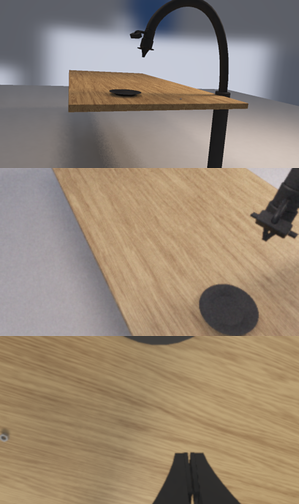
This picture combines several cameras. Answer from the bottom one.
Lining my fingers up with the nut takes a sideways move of 222 mm left.
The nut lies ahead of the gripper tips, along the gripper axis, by 161 mm.
